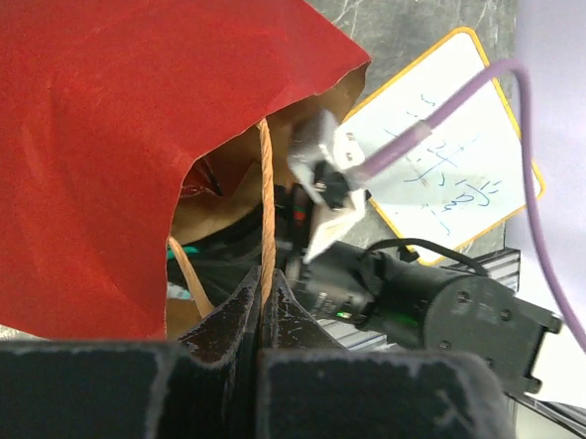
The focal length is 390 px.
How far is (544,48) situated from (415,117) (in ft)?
1.437

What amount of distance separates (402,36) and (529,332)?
1.630ft

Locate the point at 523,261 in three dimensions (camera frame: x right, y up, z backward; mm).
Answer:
(489, -89, -828)

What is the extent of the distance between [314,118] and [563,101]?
71.1 centimetres

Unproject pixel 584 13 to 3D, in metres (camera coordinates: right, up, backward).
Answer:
(0.494, 0.350, -0.672)

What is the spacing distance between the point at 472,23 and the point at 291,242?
62.0 cm

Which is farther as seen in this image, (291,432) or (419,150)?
(419,150)

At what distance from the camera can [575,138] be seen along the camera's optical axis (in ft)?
2.315

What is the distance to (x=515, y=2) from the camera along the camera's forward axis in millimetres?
709

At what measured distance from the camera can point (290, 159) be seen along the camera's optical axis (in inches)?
7.92

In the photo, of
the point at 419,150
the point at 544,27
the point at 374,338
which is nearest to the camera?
the point at 419,150

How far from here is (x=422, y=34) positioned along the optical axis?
598 mm

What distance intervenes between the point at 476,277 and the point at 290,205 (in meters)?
0.115

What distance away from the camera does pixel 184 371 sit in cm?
4.0

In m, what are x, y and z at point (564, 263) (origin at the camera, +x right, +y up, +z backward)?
(0.527, -0.085, -0.754)

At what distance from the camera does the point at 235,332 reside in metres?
0.084

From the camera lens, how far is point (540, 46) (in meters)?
0.735

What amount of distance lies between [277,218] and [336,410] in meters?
0.216

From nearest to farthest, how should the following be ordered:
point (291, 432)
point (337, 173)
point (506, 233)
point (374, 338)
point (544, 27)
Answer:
point (291, 432), point (337, 173), point (374, 338), point (544, 27), point (506, 233)

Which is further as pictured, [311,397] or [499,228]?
[499,228]

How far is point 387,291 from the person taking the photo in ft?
0.799

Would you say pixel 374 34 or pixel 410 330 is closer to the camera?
pixel 410 330

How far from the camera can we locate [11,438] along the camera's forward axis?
28 millimetres
